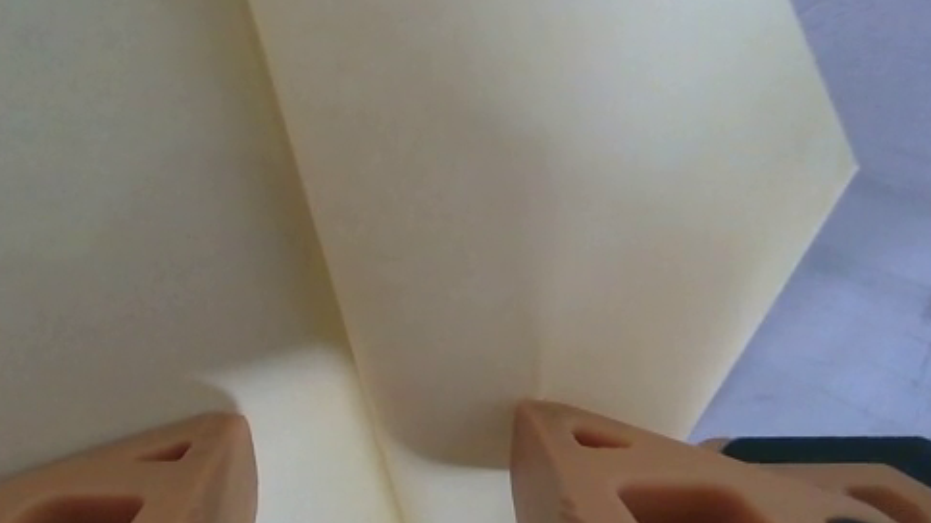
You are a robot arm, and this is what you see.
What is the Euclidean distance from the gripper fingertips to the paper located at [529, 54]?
2.3in
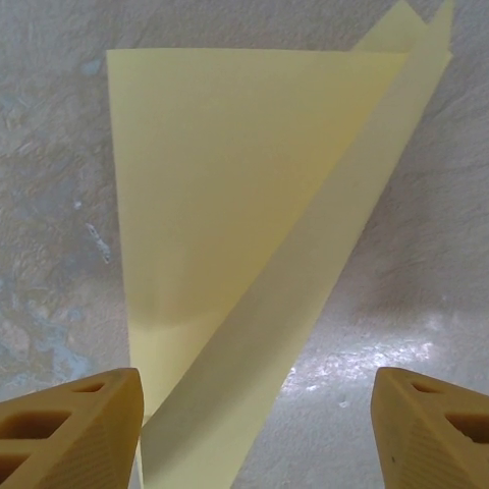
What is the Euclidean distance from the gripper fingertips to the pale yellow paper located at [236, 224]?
1.6in
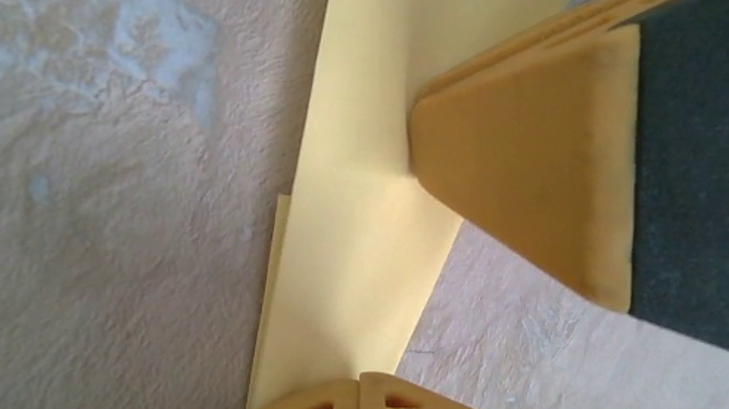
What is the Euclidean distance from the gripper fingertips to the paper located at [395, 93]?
2.0in
